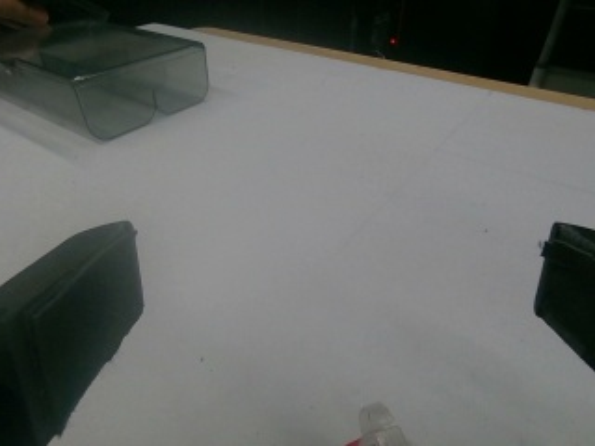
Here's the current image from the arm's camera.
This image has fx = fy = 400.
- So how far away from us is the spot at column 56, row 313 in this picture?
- approx. 60 millimetres
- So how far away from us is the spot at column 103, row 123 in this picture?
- approx. 305 millimetres
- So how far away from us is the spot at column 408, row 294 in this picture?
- approx. 183 millimetres
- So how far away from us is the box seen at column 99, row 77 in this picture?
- approx. 291 millimetres
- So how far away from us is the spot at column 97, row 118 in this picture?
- approx. 301 millimetres
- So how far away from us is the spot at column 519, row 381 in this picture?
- approx. 148 millimetres
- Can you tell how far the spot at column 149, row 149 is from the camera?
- approx. 298 millimetres
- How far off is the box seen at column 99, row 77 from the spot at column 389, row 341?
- approx. 268 millimetres
